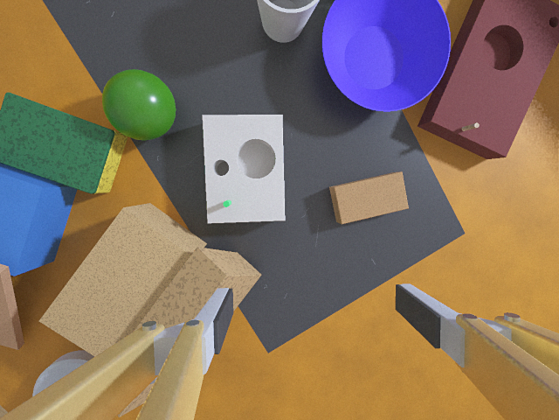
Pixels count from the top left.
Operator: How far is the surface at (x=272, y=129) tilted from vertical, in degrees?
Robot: 90°
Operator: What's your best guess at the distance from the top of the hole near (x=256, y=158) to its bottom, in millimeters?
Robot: 22mm
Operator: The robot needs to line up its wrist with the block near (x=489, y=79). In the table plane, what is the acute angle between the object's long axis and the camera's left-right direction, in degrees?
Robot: 67°
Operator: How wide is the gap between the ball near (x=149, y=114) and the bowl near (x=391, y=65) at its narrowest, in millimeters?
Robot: 158mm
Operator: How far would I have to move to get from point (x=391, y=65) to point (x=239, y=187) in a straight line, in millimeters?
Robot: 225mm
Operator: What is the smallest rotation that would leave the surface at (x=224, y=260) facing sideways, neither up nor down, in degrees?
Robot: 0°
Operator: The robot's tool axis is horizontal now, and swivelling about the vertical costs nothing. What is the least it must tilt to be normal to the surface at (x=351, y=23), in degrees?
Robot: 51°
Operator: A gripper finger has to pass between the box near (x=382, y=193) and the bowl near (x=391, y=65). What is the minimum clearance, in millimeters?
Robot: 67mm
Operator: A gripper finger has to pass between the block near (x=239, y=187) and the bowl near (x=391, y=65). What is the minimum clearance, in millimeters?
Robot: 61mm
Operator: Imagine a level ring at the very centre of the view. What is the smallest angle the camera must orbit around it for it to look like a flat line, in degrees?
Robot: 83°
